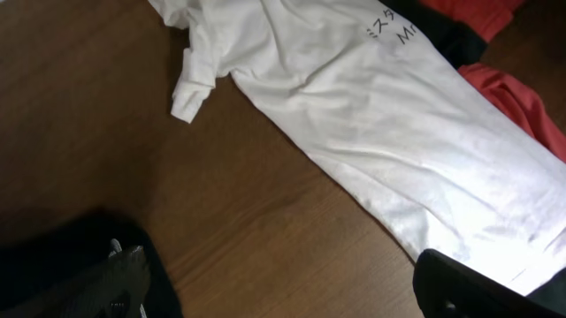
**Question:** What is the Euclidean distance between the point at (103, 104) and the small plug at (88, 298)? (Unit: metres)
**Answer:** small plug not found

**Question:** In this picture, how far from the camera is the white T-shirt at (371, 116)? (Unit: metres)
**Answer:** 0.301 metres

